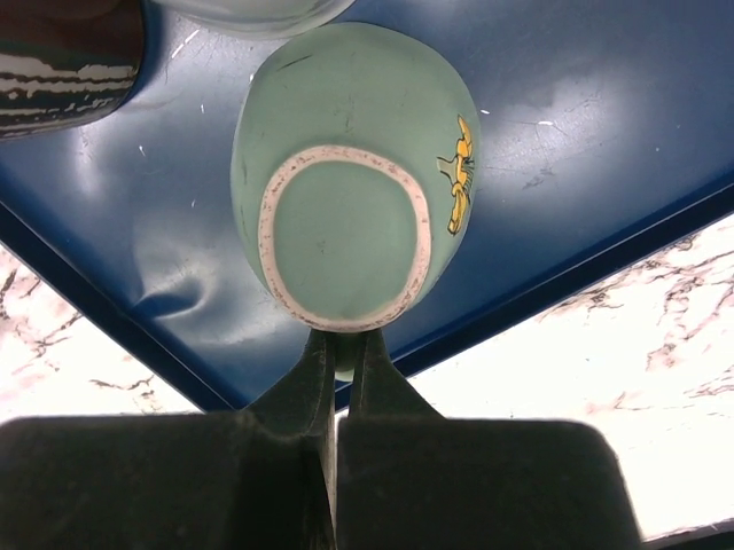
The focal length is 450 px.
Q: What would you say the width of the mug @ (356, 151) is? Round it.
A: 0.06 m
